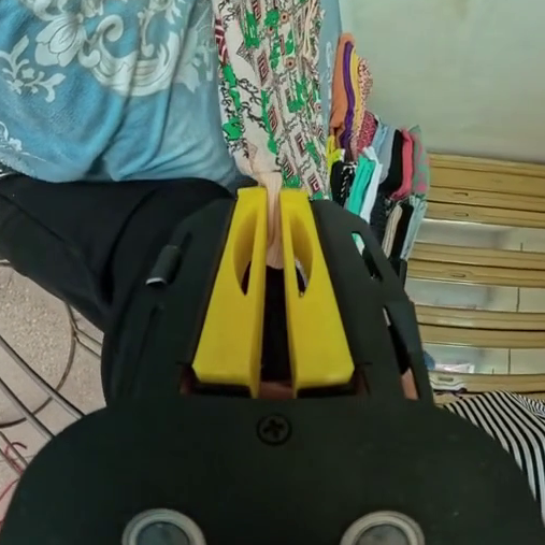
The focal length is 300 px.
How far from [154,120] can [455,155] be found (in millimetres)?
2790

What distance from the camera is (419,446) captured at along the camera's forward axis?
0.052 m

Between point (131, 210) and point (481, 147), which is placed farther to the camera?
point (481, 147)

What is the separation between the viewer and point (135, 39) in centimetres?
21.0

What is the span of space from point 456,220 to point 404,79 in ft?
4.002

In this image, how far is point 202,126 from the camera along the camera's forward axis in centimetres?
35.4

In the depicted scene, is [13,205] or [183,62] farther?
[13,205]

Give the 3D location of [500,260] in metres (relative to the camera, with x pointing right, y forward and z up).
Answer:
(1.822, 2.037, 0.000)

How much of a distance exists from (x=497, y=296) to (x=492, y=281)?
0.142 meters

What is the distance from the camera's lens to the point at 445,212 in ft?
7.257

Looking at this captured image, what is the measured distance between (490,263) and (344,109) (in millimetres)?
1819

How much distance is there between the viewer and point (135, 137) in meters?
0.295

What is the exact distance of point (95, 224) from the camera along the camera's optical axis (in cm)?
36.1

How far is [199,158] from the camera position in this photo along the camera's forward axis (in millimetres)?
383

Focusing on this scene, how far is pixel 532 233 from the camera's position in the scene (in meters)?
1.968

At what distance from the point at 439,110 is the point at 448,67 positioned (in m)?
0.447

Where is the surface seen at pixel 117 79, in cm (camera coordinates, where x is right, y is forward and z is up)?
(-14.8, 22.0, 17.3)

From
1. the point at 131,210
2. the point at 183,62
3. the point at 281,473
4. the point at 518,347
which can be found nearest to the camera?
the point at 281,473

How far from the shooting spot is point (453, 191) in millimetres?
2203

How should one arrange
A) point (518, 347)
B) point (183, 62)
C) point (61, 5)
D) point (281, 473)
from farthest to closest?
point (518, 347) → point (183, 62) → point (61, 5) → point (281, 473)

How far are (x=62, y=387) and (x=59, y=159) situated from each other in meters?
1.093

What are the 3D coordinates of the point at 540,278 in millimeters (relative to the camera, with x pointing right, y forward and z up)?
(2156, 1903, -186)

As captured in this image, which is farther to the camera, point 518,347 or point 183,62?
point 518,347
